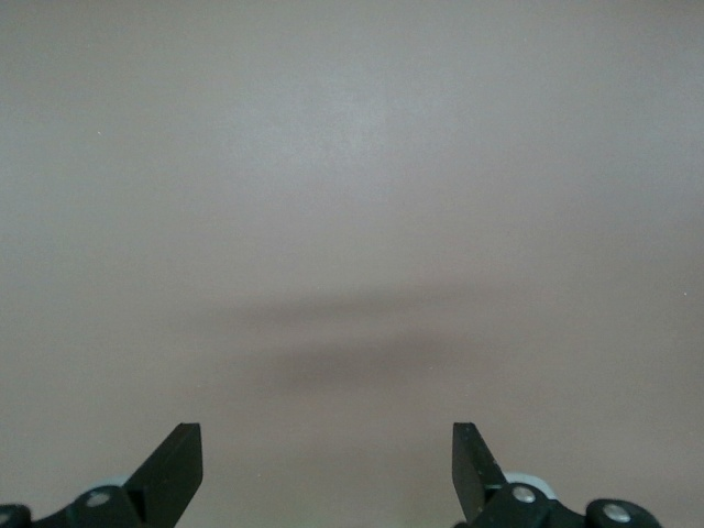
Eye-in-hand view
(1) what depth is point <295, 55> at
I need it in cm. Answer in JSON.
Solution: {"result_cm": 54.6}
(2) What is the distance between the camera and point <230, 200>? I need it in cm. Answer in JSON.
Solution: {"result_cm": 57.6}
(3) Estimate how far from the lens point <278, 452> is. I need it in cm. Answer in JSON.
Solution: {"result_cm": 64.1}
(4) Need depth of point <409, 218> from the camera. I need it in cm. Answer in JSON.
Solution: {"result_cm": 58.5}
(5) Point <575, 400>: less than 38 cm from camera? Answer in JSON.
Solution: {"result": false}
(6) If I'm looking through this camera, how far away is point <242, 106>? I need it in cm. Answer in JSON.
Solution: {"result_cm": 55.5}
